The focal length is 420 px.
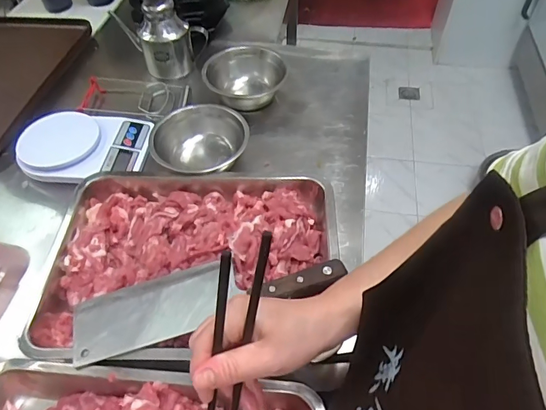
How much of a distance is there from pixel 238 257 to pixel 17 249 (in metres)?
0.383

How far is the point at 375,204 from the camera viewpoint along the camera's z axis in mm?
1600

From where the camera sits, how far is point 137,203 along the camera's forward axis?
1.870 feet

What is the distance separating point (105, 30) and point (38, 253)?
56.3cm

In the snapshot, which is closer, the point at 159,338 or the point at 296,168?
the point at 159,338

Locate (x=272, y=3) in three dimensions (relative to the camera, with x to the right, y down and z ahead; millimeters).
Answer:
(-2, -489, 1013)

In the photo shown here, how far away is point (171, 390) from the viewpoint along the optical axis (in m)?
0.413

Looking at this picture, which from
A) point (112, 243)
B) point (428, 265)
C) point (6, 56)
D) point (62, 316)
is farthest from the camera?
point (6, 56)

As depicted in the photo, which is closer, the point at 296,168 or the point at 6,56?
the point at 296,168

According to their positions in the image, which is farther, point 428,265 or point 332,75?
point 332,75

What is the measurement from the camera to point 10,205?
645 mm

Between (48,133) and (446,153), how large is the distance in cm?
157.9

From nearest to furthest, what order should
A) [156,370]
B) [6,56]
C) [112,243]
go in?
[156,370]
[112,243]
[6,56]

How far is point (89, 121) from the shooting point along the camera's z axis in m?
0.680

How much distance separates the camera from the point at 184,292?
461mm

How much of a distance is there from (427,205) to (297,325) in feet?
4.645

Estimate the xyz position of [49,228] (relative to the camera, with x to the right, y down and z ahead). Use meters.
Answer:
(-0.350, 0.037, 0.655)

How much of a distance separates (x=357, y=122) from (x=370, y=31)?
1923 mm

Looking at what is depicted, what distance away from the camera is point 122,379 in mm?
413

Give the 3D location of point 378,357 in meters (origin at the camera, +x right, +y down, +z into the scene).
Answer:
(0.083, 0.119, 0.327)

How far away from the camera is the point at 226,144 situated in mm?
668

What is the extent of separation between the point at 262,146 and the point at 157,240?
0.251 m

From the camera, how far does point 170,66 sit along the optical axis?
794mm
